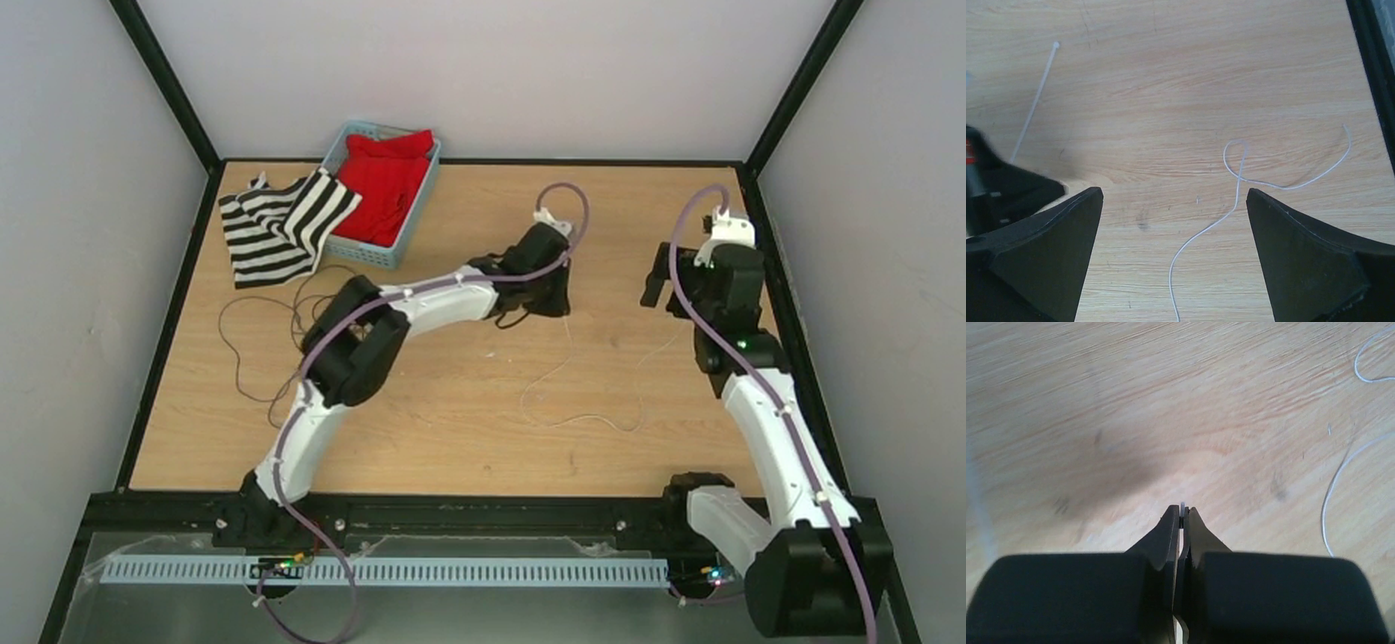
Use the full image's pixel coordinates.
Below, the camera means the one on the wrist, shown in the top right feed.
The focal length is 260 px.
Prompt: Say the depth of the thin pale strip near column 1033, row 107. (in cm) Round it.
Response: 37 cm

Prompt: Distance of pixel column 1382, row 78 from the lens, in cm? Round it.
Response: 36 cm

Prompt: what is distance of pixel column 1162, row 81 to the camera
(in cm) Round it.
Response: 36 cm

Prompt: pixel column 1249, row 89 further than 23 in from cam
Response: no

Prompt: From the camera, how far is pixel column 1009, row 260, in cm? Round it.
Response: 7 cm

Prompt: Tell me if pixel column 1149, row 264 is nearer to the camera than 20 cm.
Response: no

